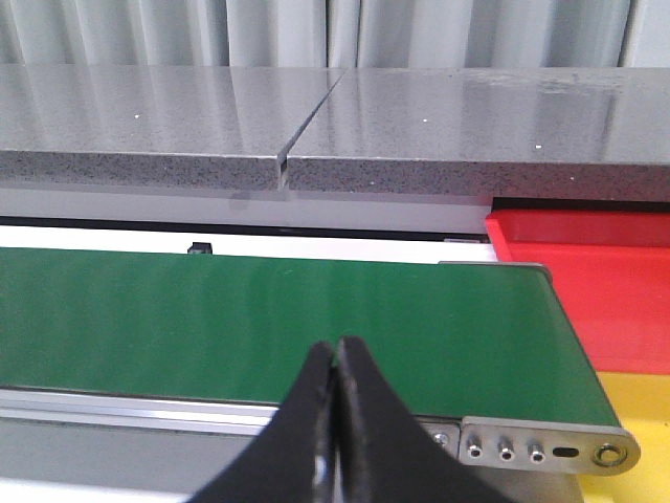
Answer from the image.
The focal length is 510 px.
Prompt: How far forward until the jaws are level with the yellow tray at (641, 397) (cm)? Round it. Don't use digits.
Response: eighteen centimetres

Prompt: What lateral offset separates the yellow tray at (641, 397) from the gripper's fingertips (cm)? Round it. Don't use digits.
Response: nineteen centimetres right

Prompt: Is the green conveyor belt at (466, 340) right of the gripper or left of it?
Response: right

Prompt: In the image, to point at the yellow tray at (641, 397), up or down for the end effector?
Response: down

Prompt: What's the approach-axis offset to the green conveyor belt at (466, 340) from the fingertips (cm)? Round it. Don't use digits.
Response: sixteen centimetres

